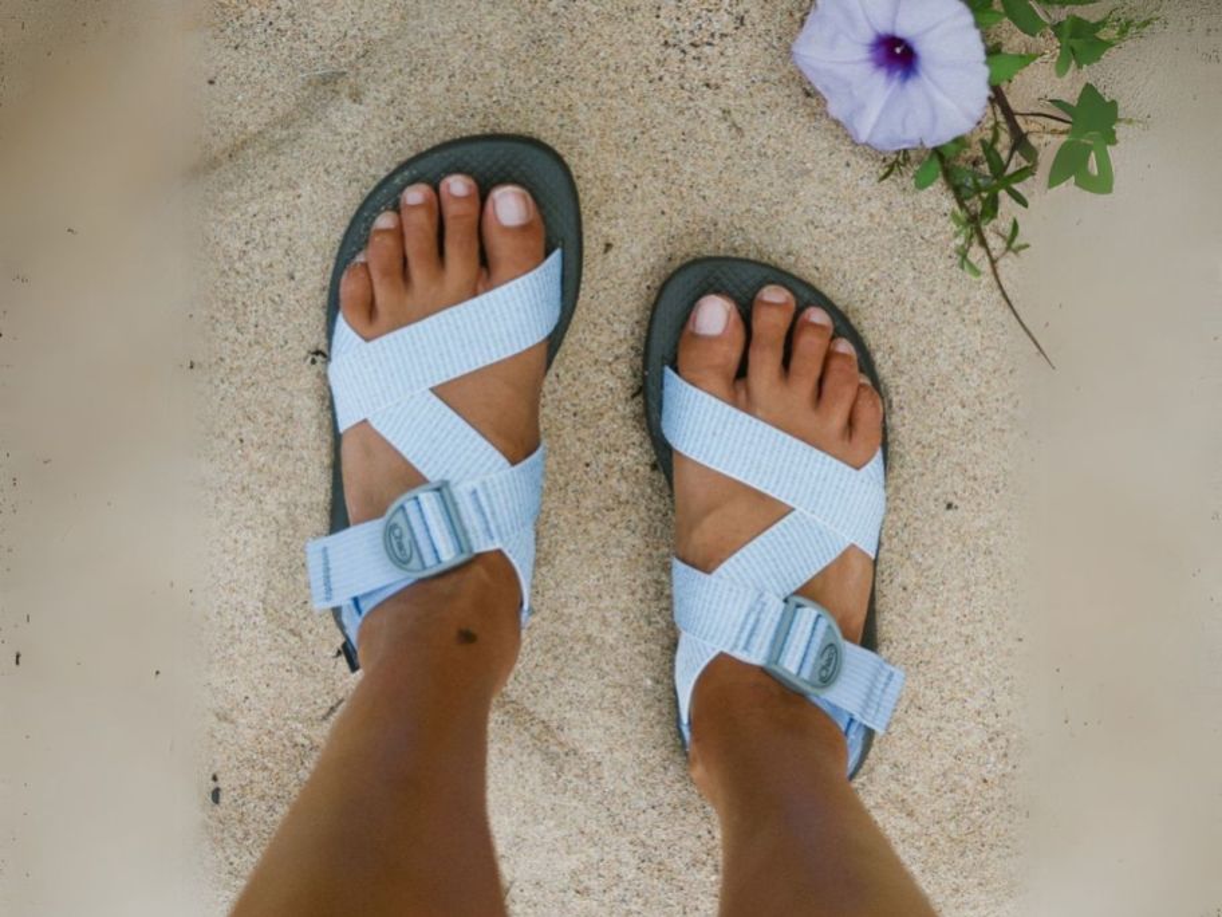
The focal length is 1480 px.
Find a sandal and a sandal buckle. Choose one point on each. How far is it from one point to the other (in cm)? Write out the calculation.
Sandal: pixel (426, 421), depth ~ 64.4 cm
Sandal buckle: pixel (812, 653), depth ~ 63.0 cm
Gap in the image plane ~ 19.3 cm
Depth gap = 64.4 - 63.0 = 1.4 cm
Distance = sqrt(gap in the image plane**2 + depth gap**2) = sqrt(19.3**2 + 1.4**2) = 19.4 cm
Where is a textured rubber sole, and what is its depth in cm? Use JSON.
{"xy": [488, 174], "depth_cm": 64.3}
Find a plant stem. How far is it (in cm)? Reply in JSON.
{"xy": [990, 258], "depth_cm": 64.7}
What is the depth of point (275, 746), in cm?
67.7
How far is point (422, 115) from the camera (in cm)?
64.7
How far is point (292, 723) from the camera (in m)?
0.68
